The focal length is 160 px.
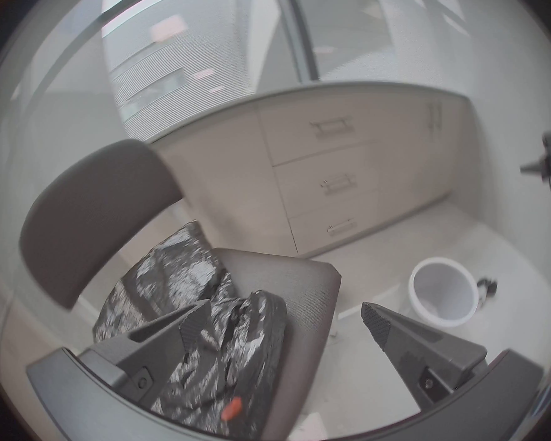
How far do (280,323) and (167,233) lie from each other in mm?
588

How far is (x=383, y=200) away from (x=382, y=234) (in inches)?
10.33

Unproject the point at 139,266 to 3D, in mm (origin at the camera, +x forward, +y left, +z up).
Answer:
(229, 240, -78)

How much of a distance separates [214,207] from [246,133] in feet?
0.901

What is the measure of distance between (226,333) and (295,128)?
0.540 m

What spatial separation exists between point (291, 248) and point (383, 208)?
506 mm

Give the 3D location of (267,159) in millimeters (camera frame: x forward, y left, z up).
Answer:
(510, 26, 198)

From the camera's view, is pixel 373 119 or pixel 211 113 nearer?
pixel 211 113

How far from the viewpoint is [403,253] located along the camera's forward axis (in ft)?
2.270

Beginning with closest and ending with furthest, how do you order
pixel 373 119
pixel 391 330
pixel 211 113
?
pixel 391 330, pixel 211 113, pixel 373 119

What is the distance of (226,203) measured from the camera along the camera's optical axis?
0.562 meters

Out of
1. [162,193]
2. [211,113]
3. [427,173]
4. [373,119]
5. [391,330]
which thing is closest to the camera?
[391,330]

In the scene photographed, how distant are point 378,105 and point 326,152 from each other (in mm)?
276

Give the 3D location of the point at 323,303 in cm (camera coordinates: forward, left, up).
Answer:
(23.1, -7.5, -13.0)

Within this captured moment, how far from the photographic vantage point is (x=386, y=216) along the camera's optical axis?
0.751 meters

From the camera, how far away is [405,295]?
534 millimetres

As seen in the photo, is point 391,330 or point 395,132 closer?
point 391,330

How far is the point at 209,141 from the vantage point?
44.6cm

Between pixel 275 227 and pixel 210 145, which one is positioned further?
pixel 275 227

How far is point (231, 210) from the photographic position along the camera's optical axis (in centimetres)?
58.1

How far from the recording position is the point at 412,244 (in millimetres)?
711

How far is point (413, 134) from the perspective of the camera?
1.708 feet

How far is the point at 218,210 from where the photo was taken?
57.1 centimetres
